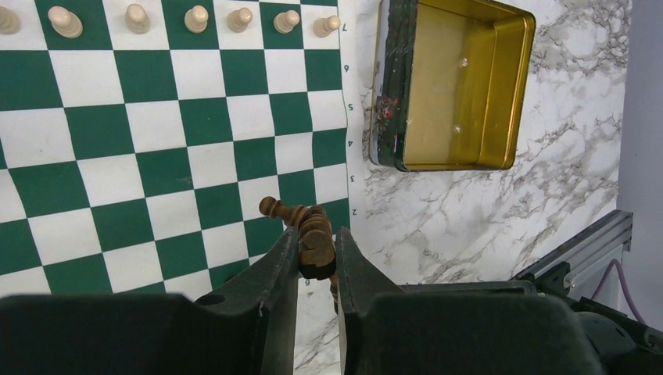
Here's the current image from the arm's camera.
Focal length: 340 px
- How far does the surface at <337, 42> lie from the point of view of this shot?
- 31.7 cm.
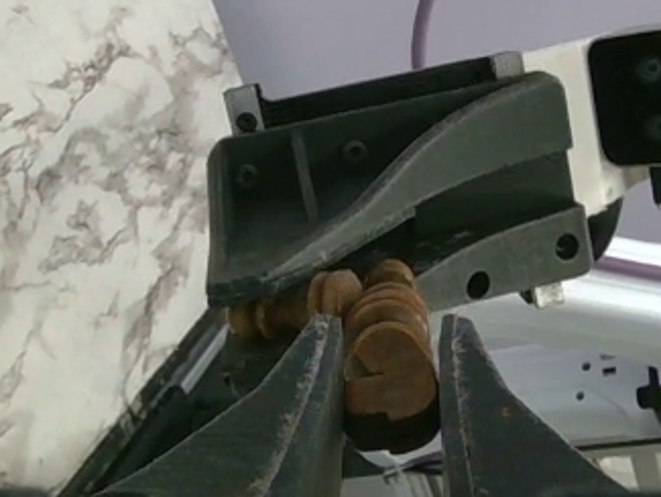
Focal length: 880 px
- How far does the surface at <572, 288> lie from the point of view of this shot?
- 40.6 cm.
